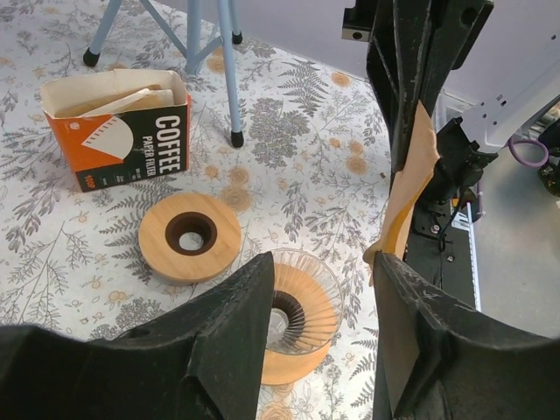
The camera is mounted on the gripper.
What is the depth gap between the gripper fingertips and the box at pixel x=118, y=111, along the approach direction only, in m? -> 0.272 metres.
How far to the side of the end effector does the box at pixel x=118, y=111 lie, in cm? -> Left by 23.3 centimetres.
